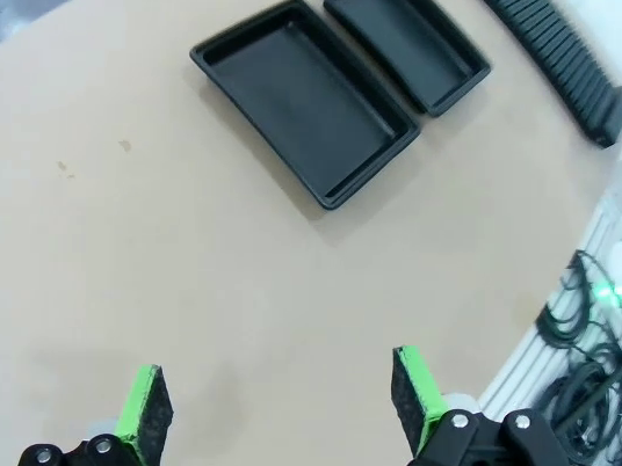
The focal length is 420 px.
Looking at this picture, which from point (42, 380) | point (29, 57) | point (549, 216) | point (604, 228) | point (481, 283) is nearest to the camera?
point (42, 380)

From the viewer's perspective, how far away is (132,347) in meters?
0.297

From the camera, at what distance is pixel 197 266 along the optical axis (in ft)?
1.069

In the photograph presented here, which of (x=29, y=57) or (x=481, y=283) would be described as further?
(x=481, y=283)

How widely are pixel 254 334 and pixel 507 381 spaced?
0.450 m

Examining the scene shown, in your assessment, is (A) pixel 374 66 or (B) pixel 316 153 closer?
(B) pixel 316 153

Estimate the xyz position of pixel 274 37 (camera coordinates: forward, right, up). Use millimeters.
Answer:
(387, -35, 195)

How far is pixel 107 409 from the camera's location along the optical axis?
10.97 inches

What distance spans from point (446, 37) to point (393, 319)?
0.334m

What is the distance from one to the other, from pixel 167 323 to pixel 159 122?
17.2cm

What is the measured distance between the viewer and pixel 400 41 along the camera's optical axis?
438mm

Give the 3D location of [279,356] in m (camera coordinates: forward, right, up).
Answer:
(0.331, -0.025, -0.101)

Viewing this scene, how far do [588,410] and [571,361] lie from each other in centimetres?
10.2

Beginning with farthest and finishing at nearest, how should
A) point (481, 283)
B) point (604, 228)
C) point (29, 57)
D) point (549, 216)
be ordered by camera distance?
point (604, 228), point (549, 216), point (481, 283), point (29, 57)

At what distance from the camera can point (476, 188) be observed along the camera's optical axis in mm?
430

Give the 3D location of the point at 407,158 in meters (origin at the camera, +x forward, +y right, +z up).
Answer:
(0.409, 0.097, 0.075)

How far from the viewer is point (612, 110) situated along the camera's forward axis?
20.18 inches

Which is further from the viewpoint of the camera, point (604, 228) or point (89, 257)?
point (604, 228)

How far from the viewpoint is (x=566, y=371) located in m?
0.614

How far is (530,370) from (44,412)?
661mm

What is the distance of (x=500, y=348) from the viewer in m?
0.403

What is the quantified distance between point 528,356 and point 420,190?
0.390m

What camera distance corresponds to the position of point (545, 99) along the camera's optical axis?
19.95 inches
